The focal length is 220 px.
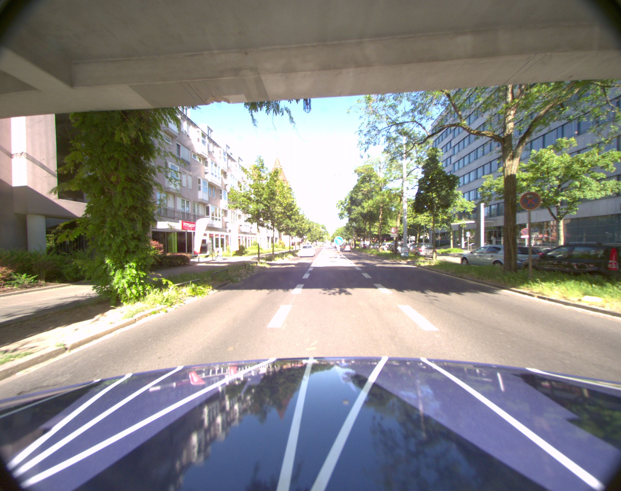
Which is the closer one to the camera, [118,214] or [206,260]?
[118,214]

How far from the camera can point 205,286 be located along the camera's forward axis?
8.04 m

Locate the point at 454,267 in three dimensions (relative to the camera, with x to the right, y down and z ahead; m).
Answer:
(8.35, 1.14, 12.77)

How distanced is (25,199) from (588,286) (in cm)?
2035

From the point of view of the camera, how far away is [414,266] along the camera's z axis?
15.0m

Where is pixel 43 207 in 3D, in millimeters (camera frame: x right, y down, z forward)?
(-11748, -1774, 9564)

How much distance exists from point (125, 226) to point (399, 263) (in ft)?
56.7

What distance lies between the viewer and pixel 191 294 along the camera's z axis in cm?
694

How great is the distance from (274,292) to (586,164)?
2106 cm

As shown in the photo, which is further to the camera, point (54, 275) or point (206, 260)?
point (206, 260)

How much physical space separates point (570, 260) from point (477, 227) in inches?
1601

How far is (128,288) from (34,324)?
1.60 meters

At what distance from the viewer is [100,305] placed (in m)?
5.68

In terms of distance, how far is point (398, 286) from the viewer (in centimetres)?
835

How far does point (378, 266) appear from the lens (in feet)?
51.4

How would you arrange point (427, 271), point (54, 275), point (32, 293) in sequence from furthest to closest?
point (427, 271)
point (54, 275)
point (32, 293)

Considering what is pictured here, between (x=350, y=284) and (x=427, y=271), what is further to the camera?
(x=427, y=271)

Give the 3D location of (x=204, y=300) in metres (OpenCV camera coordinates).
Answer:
(-3.44, 1.68, 7.01)

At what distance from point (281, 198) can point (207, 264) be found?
761 centimetres

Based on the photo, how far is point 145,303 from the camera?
5.72 m

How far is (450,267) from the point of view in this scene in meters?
13.0

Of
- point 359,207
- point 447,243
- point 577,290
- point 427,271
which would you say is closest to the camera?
point 577,290

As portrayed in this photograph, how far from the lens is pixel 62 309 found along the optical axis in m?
5.57
